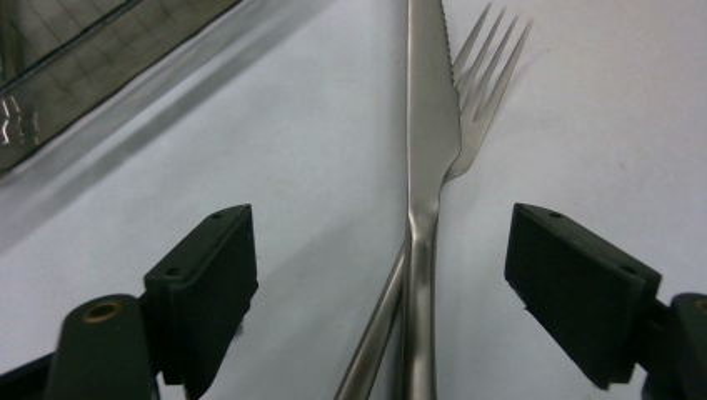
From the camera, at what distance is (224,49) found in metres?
0.15

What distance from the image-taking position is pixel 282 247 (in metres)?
0.14

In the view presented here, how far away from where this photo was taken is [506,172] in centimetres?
14.5

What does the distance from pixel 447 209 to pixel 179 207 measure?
0.10 m

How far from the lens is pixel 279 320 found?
13.5cm

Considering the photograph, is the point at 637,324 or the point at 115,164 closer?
the point at 637,324

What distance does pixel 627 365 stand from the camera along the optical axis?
67mm

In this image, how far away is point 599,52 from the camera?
0.15 metres

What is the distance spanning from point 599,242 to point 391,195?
0.08m

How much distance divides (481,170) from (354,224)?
0.06 m

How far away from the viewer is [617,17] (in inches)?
6.12

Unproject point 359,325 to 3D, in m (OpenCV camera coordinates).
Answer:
(0.002, 0.047, 0.135)

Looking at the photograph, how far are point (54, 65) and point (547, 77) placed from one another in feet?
0.60

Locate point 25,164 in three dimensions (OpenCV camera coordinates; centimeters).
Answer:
(-12.8, -1.4, 14.1)

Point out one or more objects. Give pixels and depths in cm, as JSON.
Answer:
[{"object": "knife", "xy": [429, 150], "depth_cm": 13.3}, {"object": "fork", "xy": [479, 89], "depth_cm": 15.0}]

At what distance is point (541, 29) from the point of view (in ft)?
0.51

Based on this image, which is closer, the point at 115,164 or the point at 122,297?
the point at 122,297

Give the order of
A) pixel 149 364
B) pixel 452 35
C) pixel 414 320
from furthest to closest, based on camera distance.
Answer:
1. pixel 452 35
2. pixel 414 320
3. pixel 149 364
